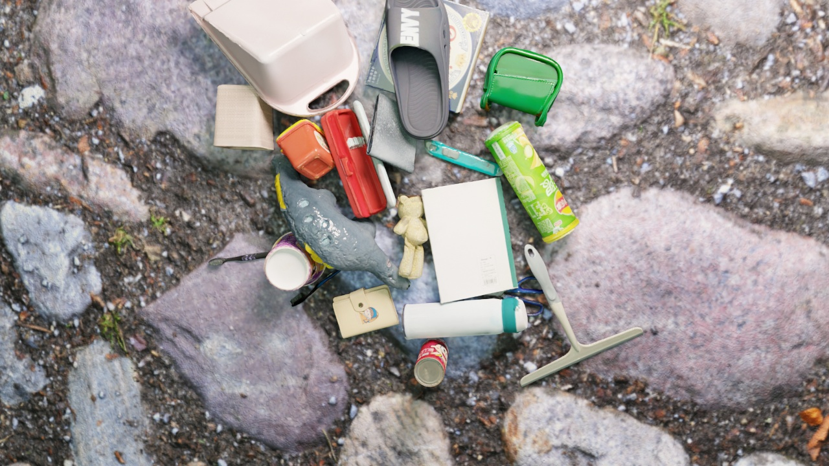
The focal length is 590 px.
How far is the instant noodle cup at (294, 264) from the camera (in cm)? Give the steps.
Edge pixels: (276, 240), (315, 281)
Real size parallel to the image plane: about 10.6 cm
Apparent size = sqrt((315 - 276)^2 + (281 - 240)^2) = 57 px
Distance = focal length * real size / apparent size = 590 * 10.6 / 57 = 109.7 cm
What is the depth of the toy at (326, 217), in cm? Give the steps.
Edge pixels: (275, 188), (408, 287)
Real size parallel to the image plane: about 30.2 cm
Apparent size = sqrt((408 - 275)^2 + (287 - 188)^2) = 166 px
Distance = focal length * real size / apparent size = 590 * 30.2 / 166 = 107.3 cm
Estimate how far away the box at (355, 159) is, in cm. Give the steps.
Edge pixels: (339, 109), (376, 214)
Real size parallel to the image plane: about 20.1 cm
Apparent size = sqrt((376 - 339)^2 + (214 - 109)^2) = 111 px
Distance = focal length * real size / apparent size = 590 * 20.1 / 111 = 106.8 cm
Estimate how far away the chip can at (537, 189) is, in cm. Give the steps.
Edge pixels: (498, 127), (564, 237)
Real size parallel to the image plane: about 22.7 cm
Apparent size = sqrt((564 - 498)^2 + (237 - 127)^2) = 128 px
Distance = focal length * real size / apparent size = 590 * 22.7 / 128 = 104.6 cm
